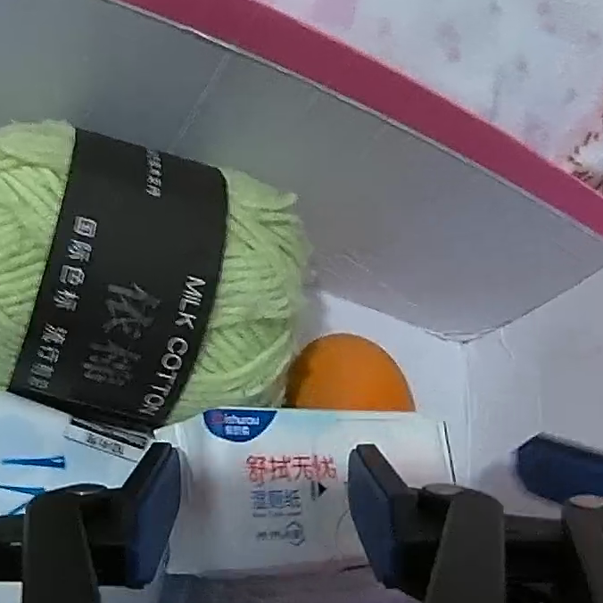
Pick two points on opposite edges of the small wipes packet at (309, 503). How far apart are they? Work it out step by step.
Real span ≈ 4.3 cm
Opposite edges: (306, 409), (312, 570)
Span in the image = √((312 - 306)² + (570 - 409)²) = 161 px
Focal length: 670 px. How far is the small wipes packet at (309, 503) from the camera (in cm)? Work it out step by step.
Distance = focal length × real span / span in the image = 670 × 4.3 / 161 = 17.9 cm
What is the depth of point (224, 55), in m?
0.17
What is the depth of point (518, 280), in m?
0.24
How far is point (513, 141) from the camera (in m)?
0.18
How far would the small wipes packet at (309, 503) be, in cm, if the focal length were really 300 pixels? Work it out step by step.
Distance = focal length × real span / span in the image = 300 × 4.3 / 161 = 8.0 cm
